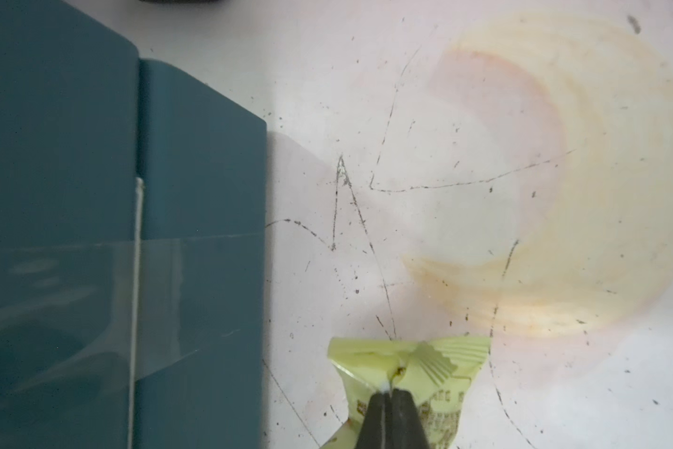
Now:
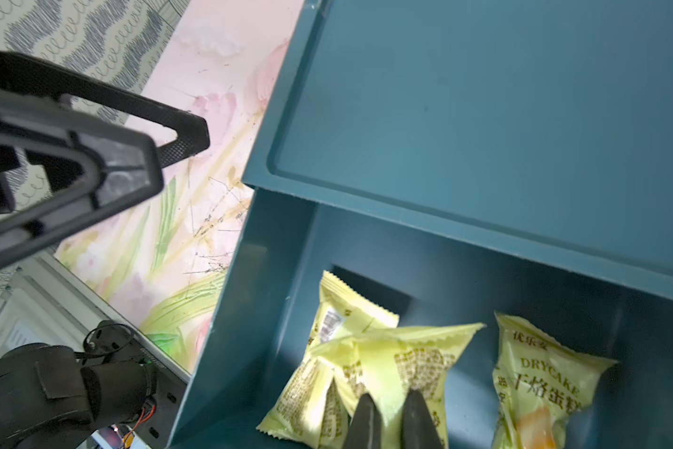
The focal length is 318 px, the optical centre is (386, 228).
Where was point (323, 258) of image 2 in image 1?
out of view
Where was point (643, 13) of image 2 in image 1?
out of view
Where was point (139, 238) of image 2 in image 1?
out of view
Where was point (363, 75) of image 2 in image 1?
out of view
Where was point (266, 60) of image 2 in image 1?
out of view
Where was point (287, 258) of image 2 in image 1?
out of view
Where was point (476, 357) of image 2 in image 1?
out of view
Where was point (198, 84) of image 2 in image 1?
out of view
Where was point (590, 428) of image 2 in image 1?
out of view
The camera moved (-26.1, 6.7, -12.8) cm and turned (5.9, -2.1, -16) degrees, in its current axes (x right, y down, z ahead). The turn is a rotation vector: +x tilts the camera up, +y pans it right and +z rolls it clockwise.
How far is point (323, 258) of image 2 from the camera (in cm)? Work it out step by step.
Same point in image 1: out of view, so can't triangulate
Estimated depth ≈ 19.7 cm
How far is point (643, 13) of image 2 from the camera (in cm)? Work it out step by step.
Same point in image 1: out of view, so can't triangulate
Estimated depth ≈ 11.6 cm
